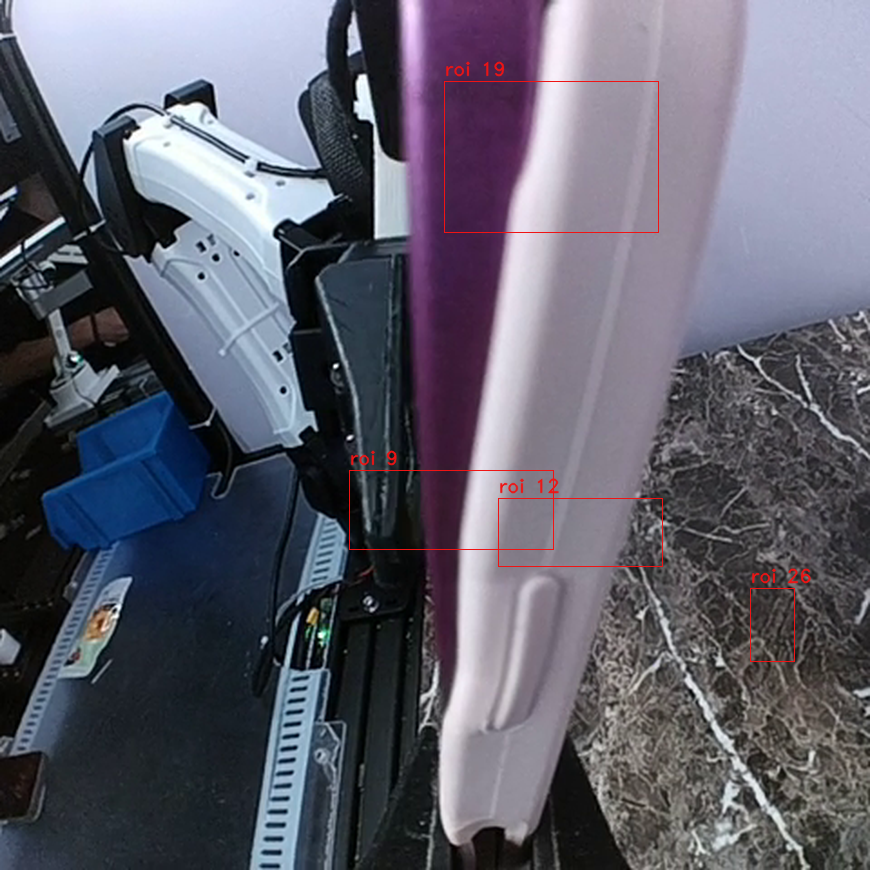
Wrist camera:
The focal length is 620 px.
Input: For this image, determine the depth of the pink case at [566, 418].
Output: Approximately 44 mm.
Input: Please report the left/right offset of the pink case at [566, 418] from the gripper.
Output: Right by 5 mm.
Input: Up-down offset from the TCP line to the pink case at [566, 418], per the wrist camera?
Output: Up by 69 mm.
